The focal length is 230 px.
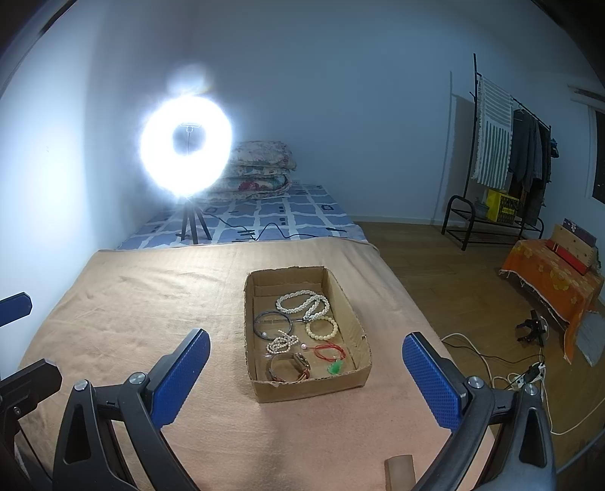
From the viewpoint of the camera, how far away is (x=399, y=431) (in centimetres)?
23.0

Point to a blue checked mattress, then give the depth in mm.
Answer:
(265,219), 922 mm

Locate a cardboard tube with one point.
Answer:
[399, 470]

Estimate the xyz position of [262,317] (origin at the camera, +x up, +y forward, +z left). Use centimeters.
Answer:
(-10.3, 41.2, 7.3)

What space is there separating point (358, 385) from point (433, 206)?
206.5 cm

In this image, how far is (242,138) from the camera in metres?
1.37

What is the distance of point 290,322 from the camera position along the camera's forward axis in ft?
1.32

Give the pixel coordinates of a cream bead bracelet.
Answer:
(321, 328)

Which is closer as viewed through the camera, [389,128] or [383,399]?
[383,399]

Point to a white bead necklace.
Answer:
(303, 304)

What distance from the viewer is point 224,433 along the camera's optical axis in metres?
0.23

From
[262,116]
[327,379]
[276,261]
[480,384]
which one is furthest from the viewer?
[262,116]

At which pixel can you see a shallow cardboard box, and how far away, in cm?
[360, 334], 32.7 cm

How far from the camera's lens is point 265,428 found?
0.24 meters

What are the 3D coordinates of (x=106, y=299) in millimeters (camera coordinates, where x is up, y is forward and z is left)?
(-93, 409, 474)

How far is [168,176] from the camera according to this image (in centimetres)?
58.9

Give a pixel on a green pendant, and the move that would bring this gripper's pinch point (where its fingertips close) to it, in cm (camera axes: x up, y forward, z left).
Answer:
(335,366), offset (-12.1, 19.1, -4.7)

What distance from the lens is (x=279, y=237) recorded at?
76.0 centimetres

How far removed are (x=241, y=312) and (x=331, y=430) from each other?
10.64 inches

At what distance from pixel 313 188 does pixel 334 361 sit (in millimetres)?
1286

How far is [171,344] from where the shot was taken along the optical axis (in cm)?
34.2

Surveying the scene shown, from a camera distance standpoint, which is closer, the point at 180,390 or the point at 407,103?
the point at 180,390

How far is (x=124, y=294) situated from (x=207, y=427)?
388mm
